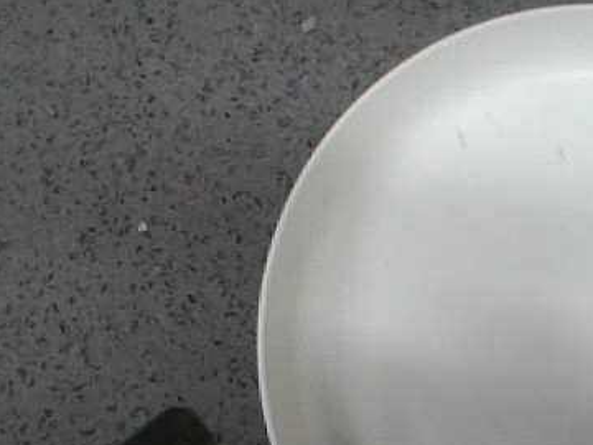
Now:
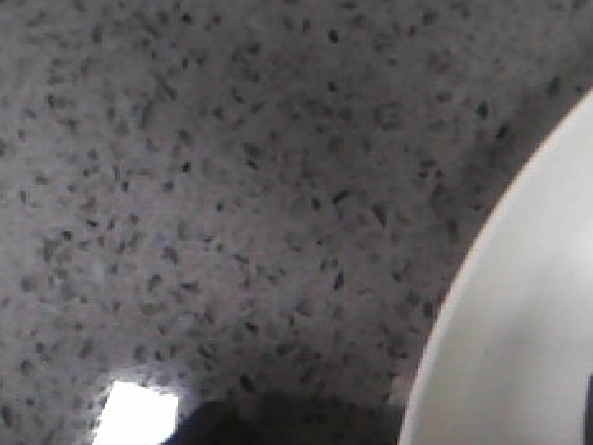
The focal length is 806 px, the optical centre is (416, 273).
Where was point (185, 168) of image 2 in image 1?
[153, 190]
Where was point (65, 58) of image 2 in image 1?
[89, 142]
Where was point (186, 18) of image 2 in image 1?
[151, 116]
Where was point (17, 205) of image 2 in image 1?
[66, 217]
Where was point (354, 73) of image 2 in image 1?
[240, 132]
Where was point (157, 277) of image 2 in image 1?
[140, 247]
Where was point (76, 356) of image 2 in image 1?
[98, 292]
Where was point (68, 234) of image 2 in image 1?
[93, 229]
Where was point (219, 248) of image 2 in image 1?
[173, 228]
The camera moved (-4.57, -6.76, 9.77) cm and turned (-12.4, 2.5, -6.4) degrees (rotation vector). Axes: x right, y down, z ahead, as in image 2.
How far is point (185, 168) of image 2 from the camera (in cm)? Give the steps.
In image 1: (153, 190)
Lens distortion: small
Without the rotation = (153, 190) rotated by (12.4, -2.5, 6.4) degrees = (120, -29)
Shift in y = -29 - 168 = -197 px
Pixels from centre = -29 - 273 = -302 px
Depth = (focal length * move down - pixels from centre * move ahead) / shift = (806 * (-6.76) - (-302) * 9.77) / (-197) = (-5448.56 - (-2950.54)) / (-197) = -2498.02 / (-197) = 12.7 cm
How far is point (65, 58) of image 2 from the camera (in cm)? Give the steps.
In image 1: (89, 142)
Lens distortion: small
Without the rotation = (89, 142) rotated by (12.4, -2.5, 6.4) degrees = (52, -93)
Shift in y = -93 - 58 = -151 px
Pixels from centre = -93 - 273 = -366 px
Depth = (focal length * move down - pixels from centre * move ahead) / shift = (806 * (-6.76) - (-366) * 9.77) / (-151) = (-5448.56 - (-3575.82)) / (-151) = -1872.74 / (-151) = 12.4 cm
